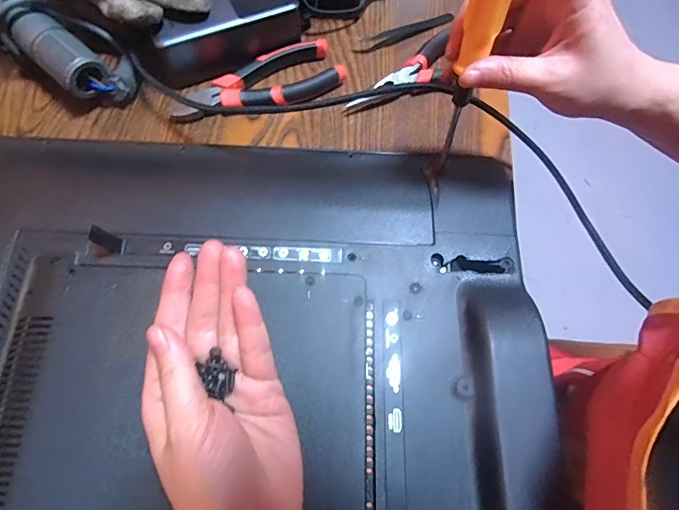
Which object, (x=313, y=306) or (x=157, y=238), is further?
(x=157, y=238)

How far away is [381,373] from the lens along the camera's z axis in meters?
0.267

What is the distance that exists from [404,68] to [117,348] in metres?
0.329

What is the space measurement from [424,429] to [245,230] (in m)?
0.176

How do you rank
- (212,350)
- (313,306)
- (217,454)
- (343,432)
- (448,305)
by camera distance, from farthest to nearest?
(448,305), (313,306), (343,432), (212,350), (217,454)

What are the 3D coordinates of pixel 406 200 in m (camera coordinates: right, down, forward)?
(0.050, -0.041, 0.313)

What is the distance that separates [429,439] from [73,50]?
394 millimetres

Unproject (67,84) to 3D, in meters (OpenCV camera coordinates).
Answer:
(-0.222, -0.139, 0.340)

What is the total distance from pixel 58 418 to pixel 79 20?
13.14 inches

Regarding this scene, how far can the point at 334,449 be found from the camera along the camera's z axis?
22.8cm

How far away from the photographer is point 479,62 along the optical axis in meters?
0.239

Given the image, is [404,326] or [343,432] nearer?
[343,432]

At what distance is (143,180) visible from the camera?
1.026ft

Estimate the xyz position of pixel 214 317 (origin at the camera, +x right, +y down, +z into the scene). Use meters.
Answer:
(-0.062, 0.031, 0.208)

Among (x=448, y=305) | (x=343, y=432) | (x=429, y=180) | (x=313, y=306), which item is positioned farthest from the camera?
(x=429, y=180)

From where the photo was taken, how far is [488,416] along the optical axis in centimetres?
25.4

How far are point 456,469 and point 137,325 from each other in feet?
0.682

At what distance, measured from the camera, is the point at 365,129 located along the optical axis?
0.382m

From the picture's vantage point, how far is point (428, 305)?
281mm

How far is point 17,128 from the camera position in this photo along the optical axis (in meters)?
0.362

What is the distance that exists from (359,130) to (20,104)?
302 millimetres

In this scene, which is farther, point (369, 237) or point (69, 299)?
point (369, 237)

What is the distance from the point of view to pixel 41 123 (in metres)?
0.365
